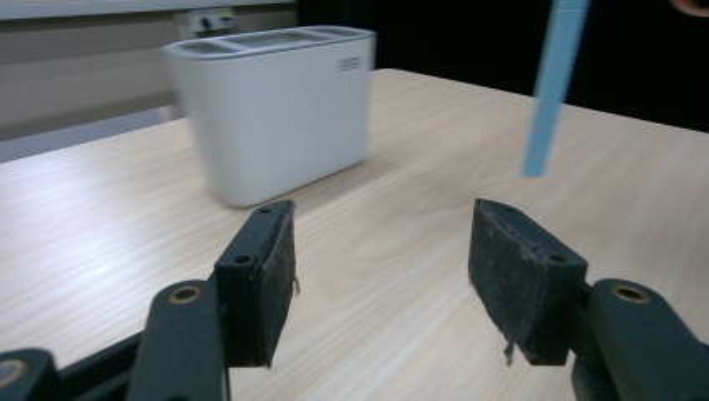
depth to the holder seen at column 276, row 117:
25.5 cm
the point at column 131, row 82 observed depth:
139.5 cm
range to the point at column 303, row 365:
17.0 cm
